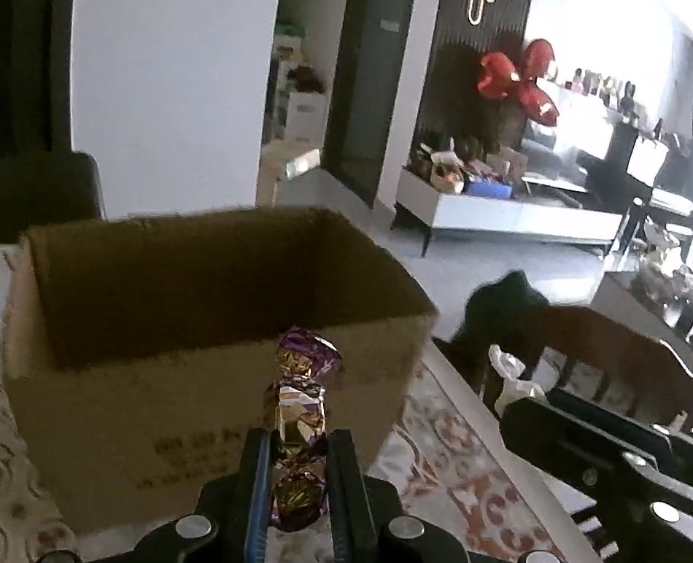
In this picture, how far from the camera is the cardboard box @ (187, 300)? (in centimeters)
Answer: That's 33.4 centimeters.
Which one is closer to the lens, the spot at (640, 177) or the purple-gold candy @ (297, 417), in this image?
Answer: The purple-gold candy @ (297, 417), I think.
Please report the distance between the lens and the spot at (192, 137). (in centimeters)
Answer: Approximately 128.5 centimeters.
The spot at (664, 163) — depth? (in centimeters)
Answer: About 317.6 centimeters from the camera.
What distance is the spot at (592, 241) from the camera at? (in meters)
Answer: The spot at (592, 241) sits about 3.096 meters away.
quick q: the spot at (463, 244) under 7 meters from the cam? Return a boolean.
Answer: true
